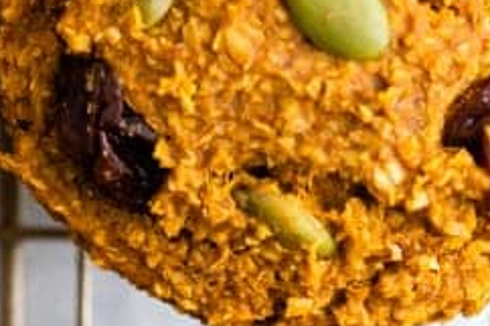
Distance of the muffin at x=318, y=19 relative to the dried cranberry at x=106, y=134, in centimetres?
2.6 cm
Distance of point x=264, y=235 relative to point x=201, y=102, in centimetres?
1.6 cm
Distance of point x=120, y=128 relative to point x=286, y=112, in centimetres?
1.8 cm
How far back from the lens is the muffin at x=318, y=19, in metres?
0.313 m
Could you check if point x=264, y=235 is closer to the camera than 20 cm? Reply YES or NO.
NO
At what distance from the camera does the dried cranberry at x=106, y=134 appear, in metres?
0.320 m
